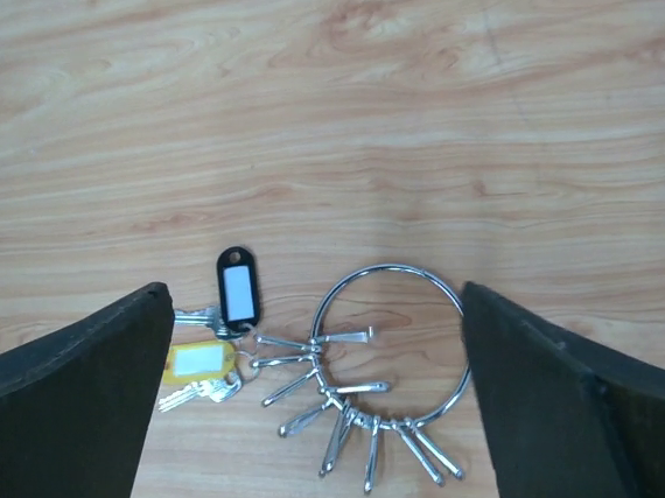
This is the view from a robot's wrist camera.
**Question:** Determine the axial distance between the fingertips and the yellow-tagged key at pixel (200, 360).
(a) 0.043 m (b) 0.083 m
**Answer:** a

**Question:** How far off is the black-tagged key at pixel (237, 288) from the hand's fingertips?
(a) 0.022 m (b) 0.073 m (c) 0.135 m (d) 0.040 m
**Answer:** c

**Question:** Need to know: does aligning with the yellow-tagged key at pixel (200, 360) require a leftward move of the jaws?
(a) No (b) Yes
**Answer:** b

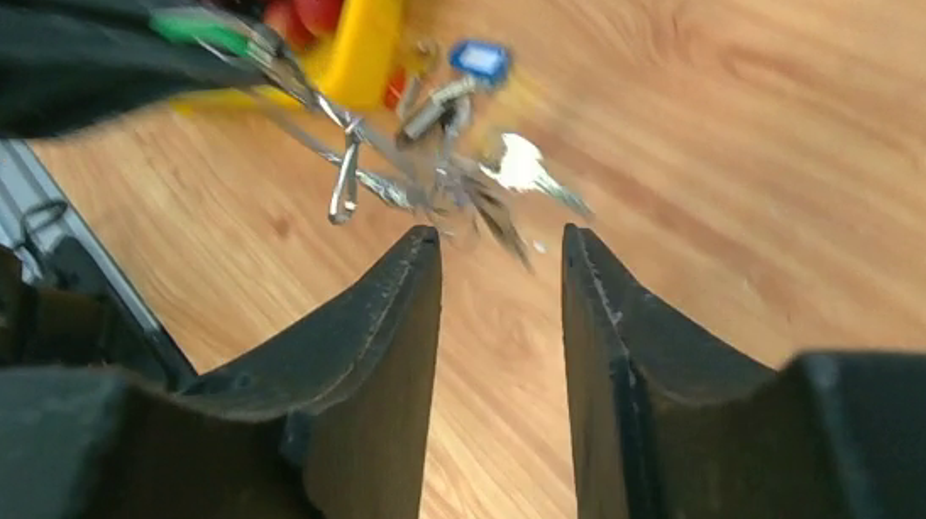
**Question:** Determine the axial distance between the fingertips and the blue-tagged key at pixel (479, 60).
(a) 0.502 m (b) 0.265 m
**Answer:** b

**Question:** How far off is the green key at pixel (197, 27) from the hand's fingertips?
(a) 0.048 m (b) 0.069 m (c) 0.099 m
**Answer:** c

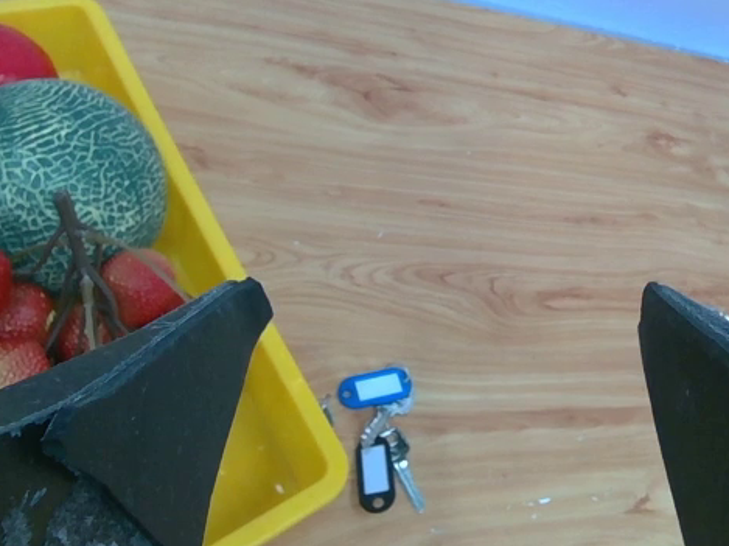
**Question:** Determine the axial distance between the fingertips and the black tag at pixel (375, 472).
(a) 0.100 m (b) 0.185 m (c) 0.053 m (d) 0.345 m
**Answer:** c

**Question:** How far off is the blue tag at pixel (376, 388) from the hand's fingertips?
(a) 0.580 m (b) 0.302 m
**Answer:** b

